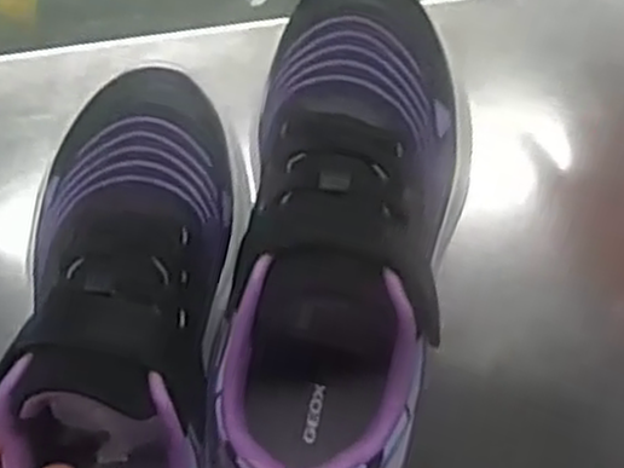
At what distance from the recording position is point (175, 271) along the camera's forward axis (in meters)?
0.339

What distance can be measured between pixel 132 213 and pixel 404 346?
0.114m

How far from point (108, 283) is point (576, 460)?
20.6 centimetres

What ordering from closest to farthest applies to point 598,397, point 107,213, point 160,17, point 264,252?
point 264,252 < point 107,213 < point 598,397 < point 160,17

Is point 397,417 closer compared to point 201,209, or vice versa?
point 397,417

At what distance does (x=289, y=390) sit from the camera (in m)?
0.366

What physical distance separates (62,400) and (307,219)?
4.65 inches

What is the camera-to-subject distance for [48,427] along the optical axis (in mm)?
364

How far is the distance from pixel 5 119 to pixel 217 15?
0.356ft

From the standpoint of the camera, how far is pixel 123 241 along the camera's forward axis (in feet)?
1.123

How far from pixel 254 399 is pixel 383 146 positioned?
107mm

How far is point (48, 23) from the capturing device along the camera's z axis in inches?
17.65

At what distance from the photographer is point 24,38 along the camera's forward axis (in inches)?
17.53

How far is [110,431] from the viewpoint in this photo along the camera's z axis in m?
0.362

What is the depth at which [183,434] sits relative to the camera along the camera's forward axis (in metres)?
0.316

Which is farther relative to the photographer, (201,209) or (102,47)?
(102,47)

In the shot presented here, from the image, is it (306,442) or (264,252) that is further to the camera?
(306,442)

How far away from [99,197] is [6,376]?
0.082m

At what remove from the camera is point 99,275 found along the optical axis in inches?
12.92

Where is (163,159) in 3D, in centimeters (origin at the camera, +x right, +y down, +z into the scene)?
(-5.7, -2.9, 36.3)

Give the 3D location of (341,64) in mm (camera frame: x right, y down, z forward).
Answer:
(11, -63, 361)

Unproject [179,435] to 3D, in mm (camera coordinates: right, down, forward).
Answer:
(-45, 68, 315)

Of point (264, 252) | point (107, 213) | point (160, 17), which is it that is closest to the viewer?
point (264, 252)
